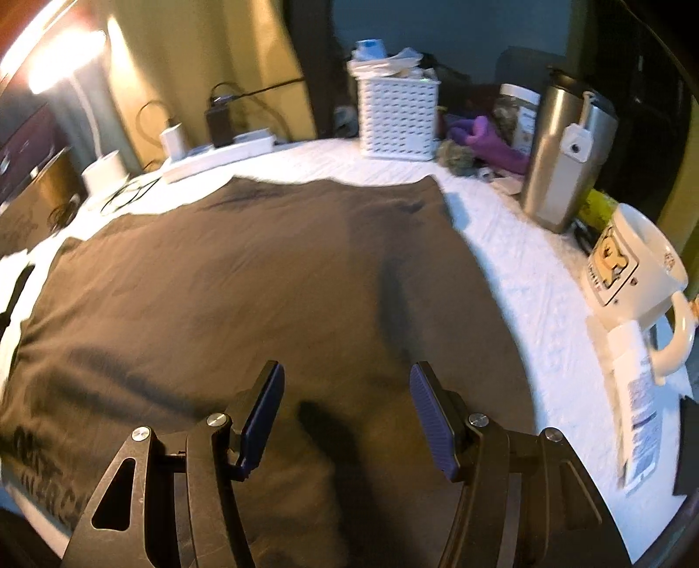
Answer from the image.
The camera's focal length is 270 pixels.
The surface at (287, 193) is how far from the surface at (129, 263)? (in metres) 0.182 m
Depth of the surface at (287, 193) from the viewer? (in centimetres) 25.3 cm
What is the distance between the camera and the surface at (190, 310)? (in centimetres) 17.0 cm
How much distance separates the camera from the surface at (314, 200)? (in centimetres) 23.8 cm
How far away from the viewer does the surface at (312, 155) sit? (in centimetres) 34.1 cm
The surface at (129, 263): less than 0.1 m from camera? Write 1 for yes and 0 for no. 0
